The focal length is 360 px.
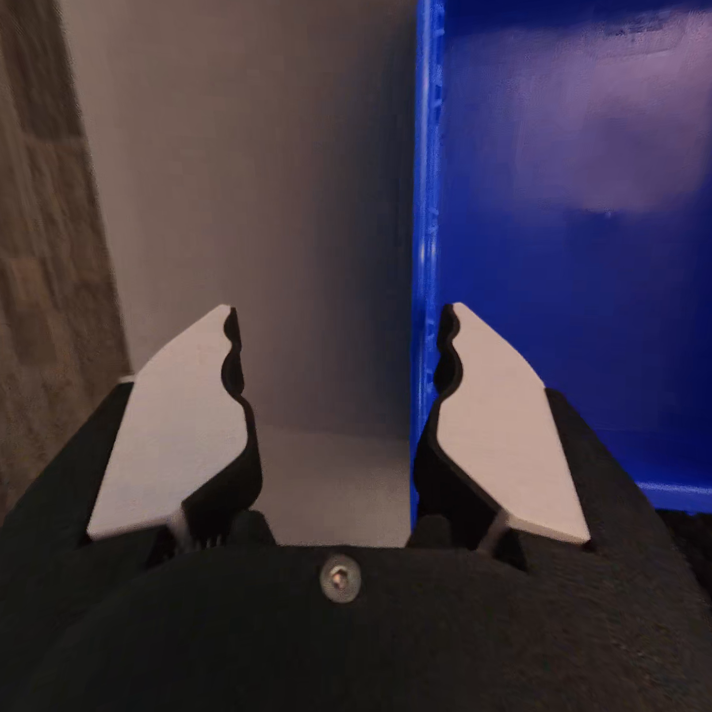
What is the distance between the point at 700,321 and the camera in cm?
20.8

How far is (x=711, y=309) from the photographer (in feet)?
0.673

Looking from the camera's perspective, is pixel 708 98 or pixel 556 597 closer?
pixel 556 597

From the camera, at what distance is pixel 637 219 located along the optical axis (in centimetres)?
19.6

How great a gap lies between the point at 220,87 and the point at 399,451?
0.885ft

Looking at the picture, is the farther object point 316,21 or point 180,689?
point 316,21

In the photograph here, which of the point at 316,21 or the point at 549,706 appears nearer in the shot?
the point at 549,706

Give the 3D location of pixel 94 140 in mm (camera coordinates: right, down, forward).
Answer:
(-181, -150, 228)

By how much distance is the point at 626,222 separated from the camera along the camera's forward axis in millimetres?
198

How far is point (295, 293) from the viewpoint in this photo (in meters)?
0.242

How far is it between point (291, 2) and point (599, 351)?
274 mm

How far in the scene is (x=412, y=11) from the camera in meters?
0.180

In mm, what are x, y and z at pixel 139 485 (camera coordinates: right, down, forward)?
(-39, 23, 66)

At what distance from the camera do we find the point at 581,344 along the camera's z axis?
0.730 ft

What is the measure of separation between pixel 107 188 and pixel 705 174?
36.3cm

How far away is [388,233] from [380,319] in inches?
2.22

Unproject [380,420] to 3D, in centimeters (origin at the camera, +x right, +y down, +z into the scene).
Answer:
(1.7, 4.4, 26.2)

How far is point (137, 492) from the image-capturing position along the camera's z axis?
2.53 inches

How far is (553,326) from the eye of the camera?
0.222 meters

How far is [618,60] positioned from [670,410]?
198mm

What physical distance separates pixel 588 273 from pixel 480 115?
0.110m
